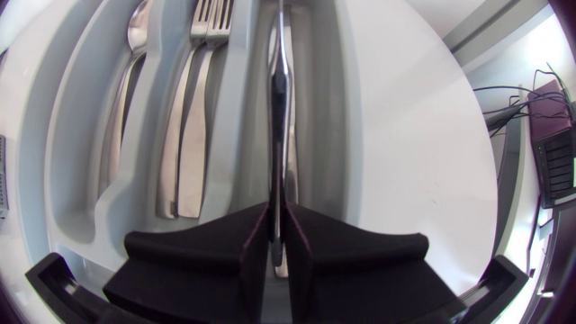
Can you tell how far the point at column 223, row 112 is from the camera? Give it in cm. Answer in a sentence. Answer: Relative to the camera, the point at column 223, row 112 sits at a depth of 11.5 cm.
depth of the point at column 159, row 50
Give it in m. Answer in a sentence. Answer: Seen from the camera, the point at column 159, row 50 lies at a depth of 0.115 m.
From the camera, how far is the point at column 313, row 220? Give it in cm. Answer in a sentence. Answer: In camera coordinates, the point at column 313, row 220 has a depth of 6.8 cm.
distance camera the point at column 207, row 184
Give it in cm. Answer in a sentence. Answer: The estimated depth of the point at column 207, row 184 from the camera is 10.6 cm.
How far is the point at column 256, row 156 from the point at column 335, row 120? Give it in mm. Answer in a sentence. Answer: A string stretched from the point at column 256, row 156 to the point at column 335, row 120 would measure 58 mm.
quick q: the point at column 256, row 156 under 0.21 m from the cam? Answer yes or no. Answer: Yes.
